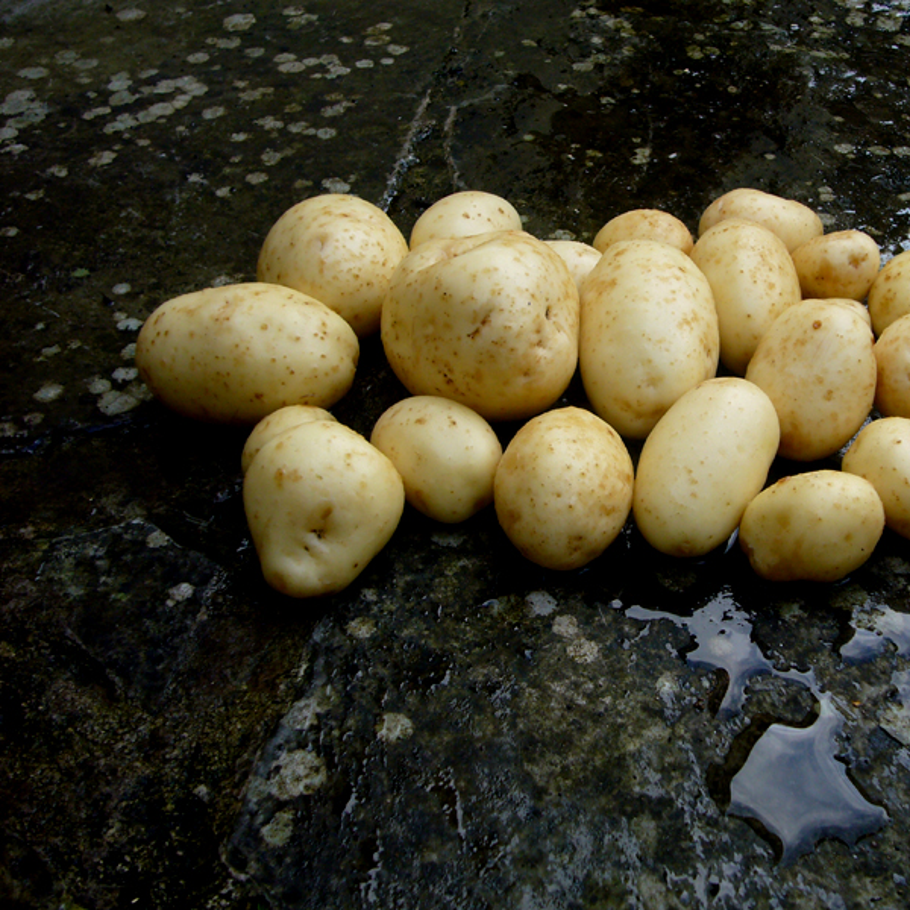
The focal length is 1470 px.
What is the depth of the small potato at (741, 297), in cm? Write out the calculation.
Edges: (702, 234), (743, 375)
Actual size ≈ 7.2 cm
Size in the image = √((743 − 702)² + (375 − 234)²) = 147 px
Distance from the camera = focal length × actual size / size in the image = 1470 × 7.2 / 147 = 72.0 cm
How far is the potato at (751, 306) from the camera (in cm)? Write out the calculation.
Edges: (704, 234), (744, 374)
Actual size ≈ 7.1 cm
Size in the image = √((744 − 704)² + (374 − 234)²) = 146 px
Distance from the camera = focal length × actual size / size in the image = 1470 × 7.1 / 146 = 71.5 cm
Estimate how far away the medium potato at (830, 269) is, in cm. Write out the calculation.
Edges: (793, 262), (880, 262)
Actual size ≈ 3.9 cm
Size in the image = 880 − 793 = 87 px
Distance from the camera = focal length × actual size / size in the image = 1470 × 3.9 / 87 = 65.9 cm
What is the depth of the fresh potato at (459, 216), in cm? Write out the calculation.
Edges: (410, 235), (520, 216)
Actual size ≈ 5.8 cm
Size in the image = √((520 − 410)² + (235 − 216)²) = 112 px
Distance from the camera = focal length × actual size / size in the image = 1470 × 5.8 / 112 = 76.1 cm
